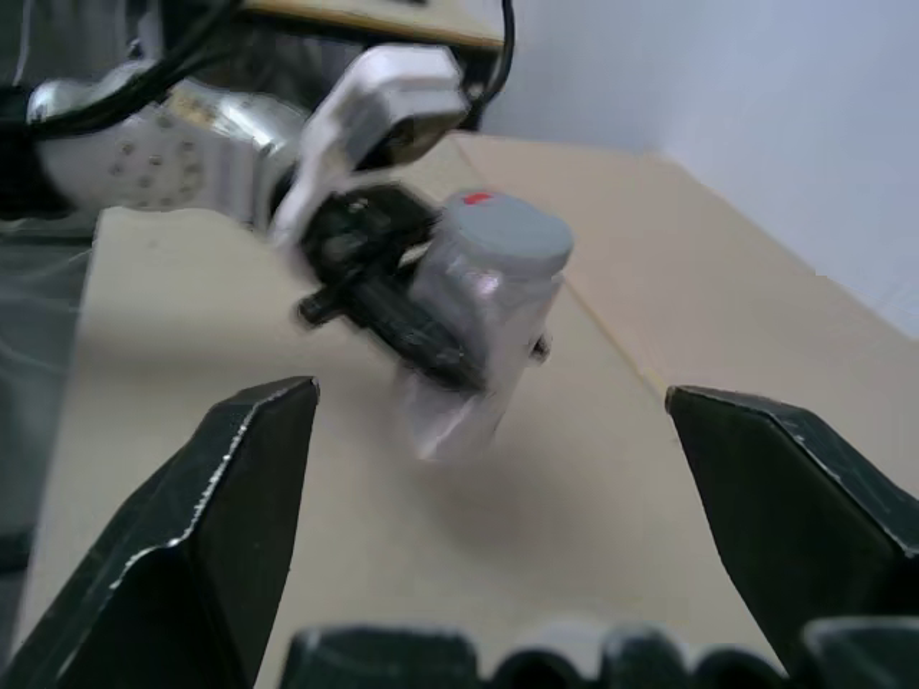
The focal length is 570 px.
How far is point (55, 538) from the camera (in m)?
0.259
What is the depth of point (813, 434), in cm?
7.0
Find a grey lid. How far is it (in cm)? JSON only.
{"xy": [509, 236], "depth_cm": 22.0}
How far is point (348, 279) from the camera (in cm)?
24.5
